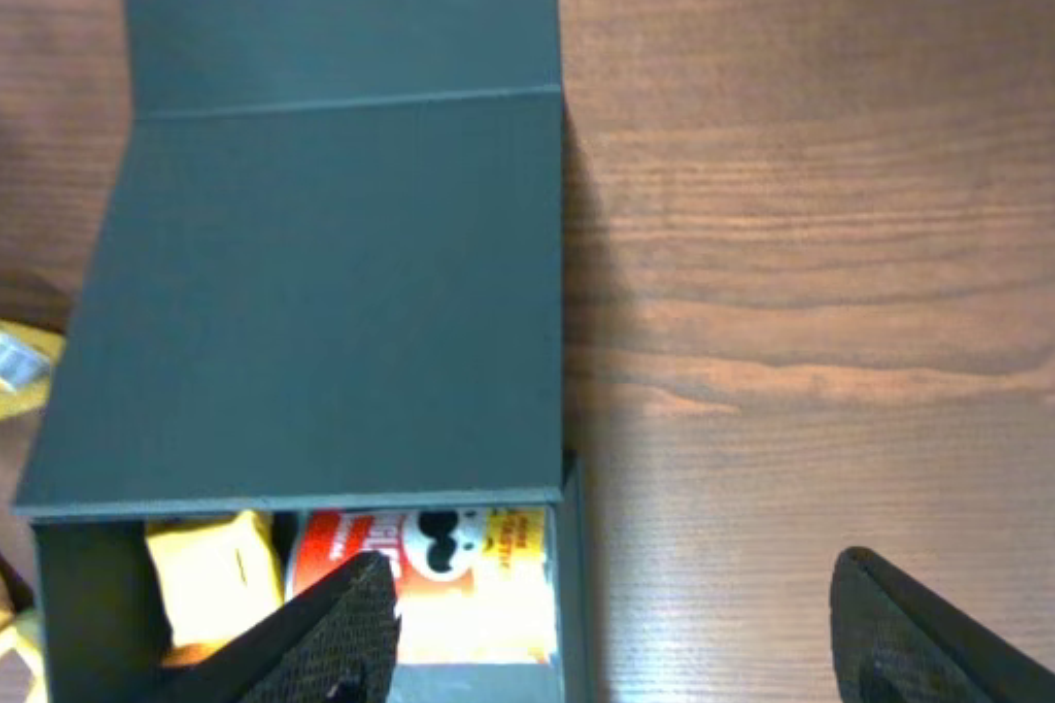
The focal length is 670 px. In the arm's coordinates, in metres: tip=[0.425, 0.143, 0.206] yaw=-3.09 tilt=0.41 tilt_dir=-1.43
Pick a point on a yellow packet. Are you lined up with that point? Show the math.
Yellow packet: at (3, 351)
Going straight down, the gripper lands at: (624, 420)
Offset right in the picture ~ -0.269 m
Offset up in the picture ~ 0.031 m
Picture right, in the arm's axes = (cos(yaw), sin(yaw)) = (cos(-3.09), sin(-3.09)) = (-0.999, -0.052)
Picture up, in the arm's axes = (-sin(yaw), cos(yaw)) = (0.052, -0.999)
Move = offset right * picture right + offset up * picture up = -0.269 * (-0.999, -0.052) + 0.031 * (0.052, -0.999) = (0.270, -0.017) m
New position = tip + move = (0.425, 0.143) + (0.270, -0.017) = (0.695, 0.126) m
Length of the move = sqrt(0.270**2 + (-0.017)**2) = 0.271 m
Lined up (within 0.02 m)? 0.271 >= 0.02, so no
